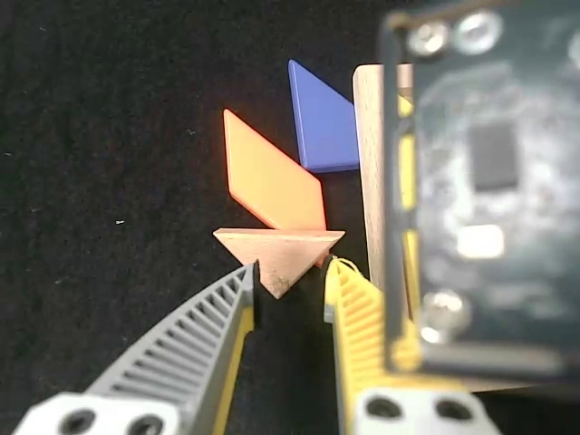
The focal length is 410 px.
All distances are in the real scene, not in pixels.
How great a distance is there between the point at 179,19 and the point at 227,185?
80 mm

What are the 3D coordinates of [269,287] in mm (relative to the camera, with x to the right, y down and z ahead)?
(-4, 28, 150)

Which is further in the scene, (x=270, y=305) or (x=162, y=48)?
(x=162, y=48)

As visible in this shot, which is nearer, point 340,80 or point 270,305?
point 270,305

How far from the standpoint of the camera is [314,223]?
0.154 m

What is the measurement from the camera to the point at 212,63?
178mm

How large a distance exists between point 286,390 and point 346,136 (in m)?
0.098

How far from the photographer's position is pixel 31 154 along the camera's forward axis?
168 mm

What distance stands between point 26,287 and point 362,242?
128mm

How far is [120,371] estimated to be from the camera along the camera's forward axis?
0.087 m

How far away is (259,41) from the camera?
18.0 cm

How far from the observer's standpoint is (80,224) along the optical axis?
6.33 inches

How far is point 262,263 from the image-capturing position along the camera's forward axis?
0.148 m

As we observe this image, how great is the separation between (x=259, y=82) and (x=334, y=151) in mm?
45

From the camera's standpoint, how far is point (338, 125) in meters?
0.165

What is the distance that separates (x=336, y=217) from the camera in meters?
0.160

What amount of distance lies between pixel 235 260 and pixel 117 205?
52 millimetres

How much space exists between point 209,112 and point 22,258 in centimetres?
9.2

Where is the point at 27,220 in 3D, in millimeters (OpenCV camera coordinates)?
(-98, 3, 161)

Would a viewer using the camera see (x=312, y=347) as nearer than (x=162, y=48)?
Yes

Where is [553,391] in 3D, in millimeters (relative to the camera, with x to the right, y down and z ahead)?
(95, 63, 144)
